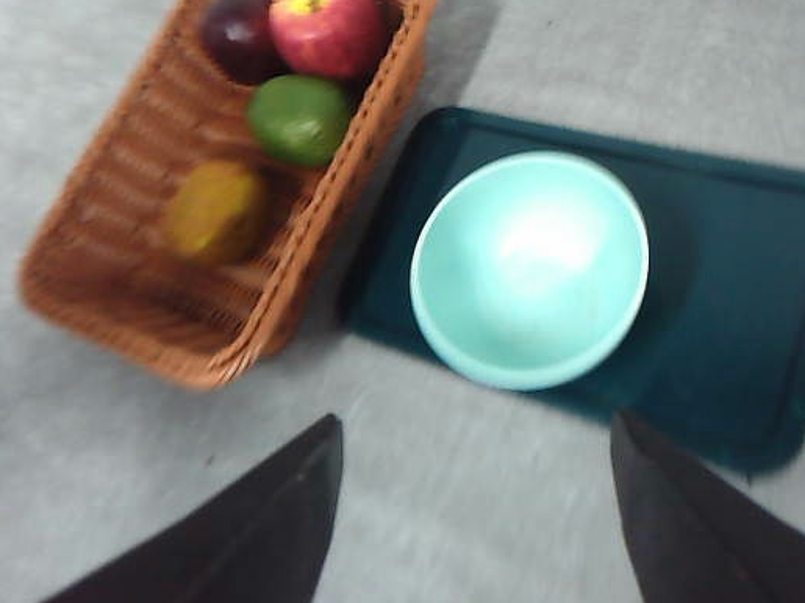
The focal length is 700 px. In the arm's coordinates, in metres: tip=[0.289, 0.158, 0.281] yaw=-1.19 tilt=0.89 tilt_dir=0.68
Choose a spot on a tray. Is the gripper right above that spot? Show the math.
Tray: pixel (719, 358)
Going straight down, the gripper lands at: (651, 556)
Gap right in the image ≈ 0.044 m
Gap up in the image ≈ 0.092 m
Image right, in the arm's axes = (cos(yaw), sin(yaw)) = (cos(-1.19), sin(-1.19)) = (0.372, -0.928)
Image up, in the arm's axes = (-sin(yaw), cos(yaw)) = (0.928, 0.372)
Move = gap right × image right + gap up × image up = 0.044 × (0.372, -0.928) + 0.092 × (0.928, 0.372) = (0.102, -0.007) m
Target = tip + move = (0.289, 0.158) + (0.102, -0.007) = (0.391, 0.151) m
Distance to move = √(0.102² + (-0.007)²) = 0.102 m
Lined up (within 0.02 m)? 0.102 ≥ 0.02, so no
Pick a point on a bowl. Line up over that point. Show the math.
Bowl: pixel (529, 272)
Going straight down, the gripper lands at: (651, 556)
Gap right in the image ≈ -0.050 m
Gap up in the image ≈ 0.149 m
Image right, in the arm's axes = (cos(yaw), sin(yaw)) = (cos(-1.19), sin(-1.19)) = (0.372, -0.928)
Image up, in the arm's axes = (-sin(yaw), cos(yaw)) = (0.928, 0.372)
Move = gap right × image right + gap up × image up = -0.050 × (0.372, -0.928) + 0.149 × (0.928, 0.372) = (0.120, 0.102) m
Target = tip + move = (0.289, 0.158) + (0.120, 0.102) = (0.409, 0.260) m
Distance to move = √(0.120² + 0.102²) = 0.157 m
Lined up before moving (within 0.02 m)? 0.157 ≥ 0.02, so no
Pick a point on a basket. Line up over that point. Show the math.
Basket: pixel (196, 324)
Going straight down, the gripper lands at: (651, 556)
Gap right in the image ≈ -0.265 m
Gap up in the image ≈ 0.138 m
Image right, in the arm's axes = (cos(yaw), sin(yaw)) = (cos(-1.19), sin(-1.19)) = (0.372, -0.928)
Image up, in the arm's axes = (-sin(yaw), cos(yaw)) = (0.928, 0.372)
Move = gap right × image right + gap up × image up = -0.265 × (0.372, -0.928) + 0.138 × (0.928, 0.372) = (0.029, 0.297) m
Target = tip + move = (0.289, 0.158) + (0.029, 0.297) = (0.318, 0.455) m
Distance to move = √(0.029² + 0.297²) = 0.298 m
Lined up before moving (within 0.02 m)? 0.298 ≥ 0.02, so no
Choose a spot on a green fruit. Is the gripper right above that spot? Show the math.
Green fruit: pixel (299, 116)
Going straight down, the gripper lands at: (651, 556)
Gap right in the image ≈ -0.175 m
Gap up in the image ≈ 0.244 m
Image right, in the arm's axes = (cos(yaw), sin(yaw)) = (cos(-1.19), sin(-1.19)) = (0.372, -0.928)
Image up, in the arm's axes = (-sin(yaw), cos(yaw)) = (0.928, 0.372)
Move = gap right × image right + gap up × image up = -0.175 × (0.372, -0.928) + 0.244 × (0.928, 0.372) = (0.161, 0.253) m
Target = tip + move = (0.289, 0.158) + (0.161, 0.253) = (0.450, 0.411) m
Distance to move = √(0.161² + 0.253²) = 0.300 m
Lined up (within 0.02 m)? 0.300 ≥ 0.02, so no
